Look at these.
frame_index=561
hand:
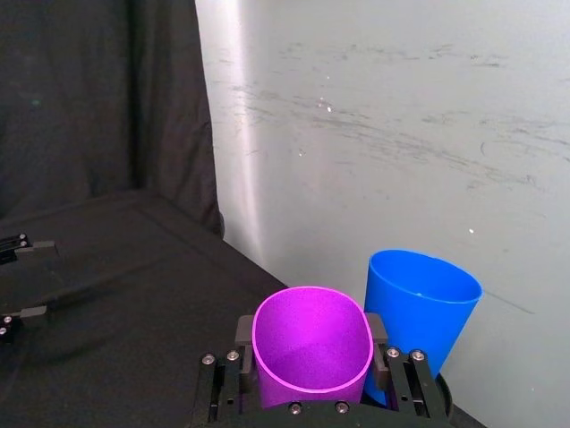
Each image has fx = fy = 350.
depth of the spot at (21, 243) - 0.34m.
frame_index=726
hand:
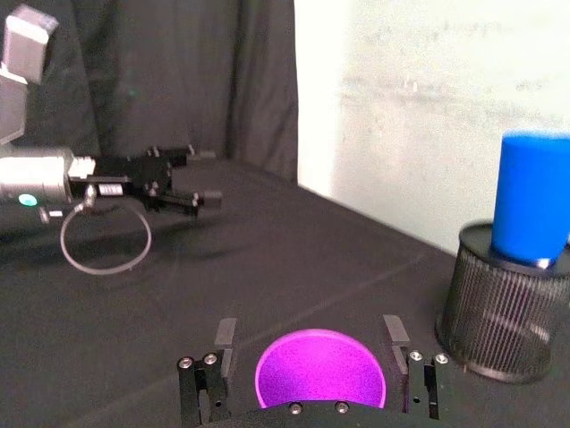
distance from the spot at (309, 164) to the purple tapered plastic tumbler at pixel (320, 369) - 1.02m.
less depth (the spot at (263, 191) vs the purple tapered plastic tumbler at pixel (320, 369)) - The purple tapered plastic tumbler at pixel (320, 369).
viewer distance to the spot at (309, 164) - 1.16m.
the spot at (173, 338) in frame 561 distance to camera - 0.40m.
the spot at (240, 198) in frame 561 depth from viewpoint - 1.10m.
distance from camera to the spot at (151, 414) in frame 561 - 0.31m.
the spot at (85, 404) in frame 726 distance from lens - 0.25m.
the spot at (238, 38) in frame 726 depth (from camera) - 0.84m.
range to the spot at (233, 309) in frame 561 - 0.44m.
